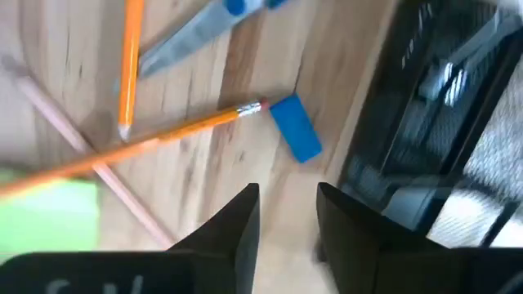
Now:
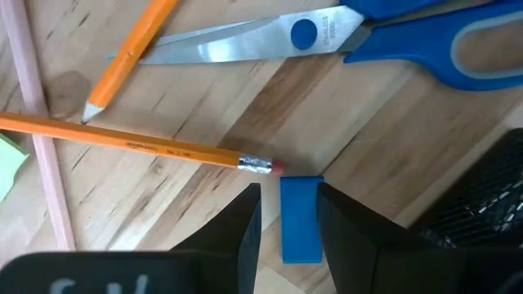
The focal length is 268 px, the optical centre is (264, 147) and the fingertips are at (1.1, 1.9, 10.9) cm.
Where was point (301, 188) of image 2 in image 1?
[286, 107]
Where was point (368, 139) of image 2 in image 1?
[312, 53]
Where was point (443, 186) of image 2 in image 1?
[375, 58]
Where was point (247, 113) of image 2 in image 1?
[225, 78]
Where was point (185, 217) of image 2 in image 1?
[221, 170]
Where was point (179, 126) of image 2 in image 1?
[185, 110]
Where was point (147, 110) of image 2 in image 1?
[158, 111]
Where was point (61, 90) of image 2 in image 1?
[91, 129]
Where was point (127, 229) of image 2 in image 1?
[187, 198]
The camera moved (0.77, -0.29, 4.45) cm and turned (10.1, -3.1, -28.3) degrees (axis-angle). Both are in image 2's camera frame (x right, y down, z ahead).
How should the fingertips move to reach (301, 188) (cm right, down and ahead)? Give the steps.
Match in image 1: (286, 107)
Lens distortion: small
With the camera's turn undone = (286, 107) rotated by (-10.1, 3.1, 28.3) degrees = (305, 171)
Shift in y = 171 - 188 = -17 px
Pixels from centre = 171 - 147 = 24 px
Depth = (focal length * move down - pixels from centre * move ahead) / shift = (268 * (-0.29) - 24 * 4.45) / (-17) = (-77.72 - 106.8) / (-17) = -184.52 / (-17) = 10.9 cm
Right of the camera = (x - centre x) * depth / focal length = (301 - 264) * 10.9 / 268 = 1.5 cm
Down from the camera = (y - centre y) * depth / focal length = (188 - 147) * 10.9 / 268 = 1.7 cm
From the fingertips = (right, down, depth) - fingertips = (1.5, 1.7, 10.9) - (1.1, 1.9, 10.9) = (0.4, -0.2, 0.0) cm
Between the fingers? yes
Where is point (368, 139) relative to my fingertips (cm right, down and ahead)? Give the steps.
Match in image 1: (312, 53)
Lens distortion: small
With the camera's turn undone = (312, 53) rotated by (-10.1, 3.1, 28.3) degrees = (352, 137)
Shift in x = 352 - 368 = -16 px
Pixels from centre = 352 - 264 = 88 px
Depth = (focal length * move right - pixels from centre * move ahead) / shift = (268 * 0.77 - 88 * 4.45) / (-16) = (206.36 - 391.6) / (-16) = -185.24 / (-16) = 11.6 cm
Right of the camera = (x - centre x) * depth / focal length = (368 - 264) * 11.6 / 268 = 4.5 cm
Down from the camera = (y - centre y) * depth / focal length = (139 - 147) * 11.6 / 268 = -0.3 cm
From the fingertips = (right, down, depth) - fingertips = (4.5, -0.3, 11.6) - (1.1, 1.9, 10.9) = (3.4, -2.2, 0.7) cm
Between the fingers? no
